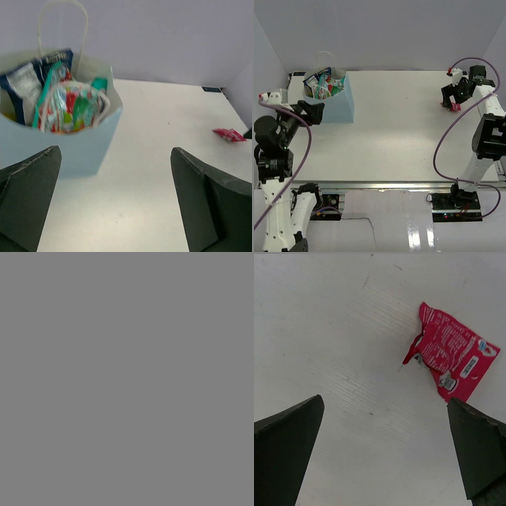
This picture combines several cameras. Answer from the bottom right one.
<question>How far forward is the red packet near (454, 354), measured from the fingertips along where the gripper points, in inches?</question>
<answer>approx. 3.5 inches</answer>
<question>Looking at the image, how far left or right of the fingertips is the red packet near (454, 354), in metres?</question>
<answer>right by 0.071 metres</answer>
